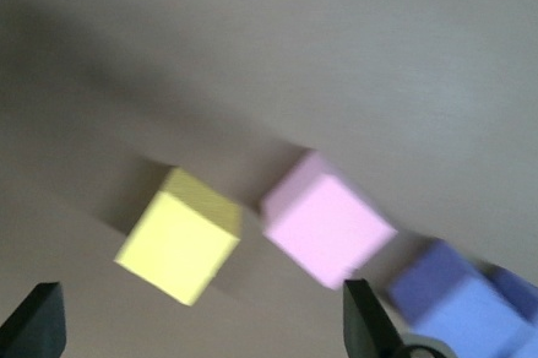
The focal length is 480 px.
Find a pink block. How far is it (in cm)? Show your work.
Position in the image: (329, 220)
Opposite edges: (289, 257), (353, 193)
Apparent size = √((353 - 289)² + (257 - 193)²) = 91 px
Physical size ≈ 6.1 cm
Depth = focal length × physical size / apparent size = 480 × 6.1 / 91 = 32.2 cm
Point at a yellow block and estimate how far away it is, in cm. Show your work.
Position in the image: (180, 234)
Opposite edges: (154, 285), (212, 190)
Apparent size = √((212 - 154)² + (285 - 190)²) = 111 px
Physical size ≈ 8.1 cm
Depth = focal length × physical size / apparent size = 480 × 8.1 / 111 = 35.0 cm
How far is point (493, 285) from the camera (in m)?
0.381
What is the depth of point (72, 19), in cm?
35.9
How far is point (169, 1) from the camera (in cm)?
35.4
